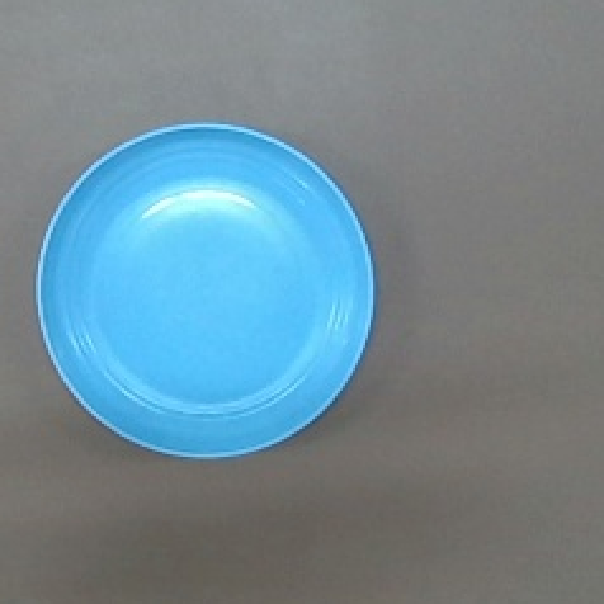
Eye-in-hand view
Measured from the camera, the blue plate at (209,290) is 59.1 centimetres away.
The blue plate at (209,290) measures 19.8 centimetres across.
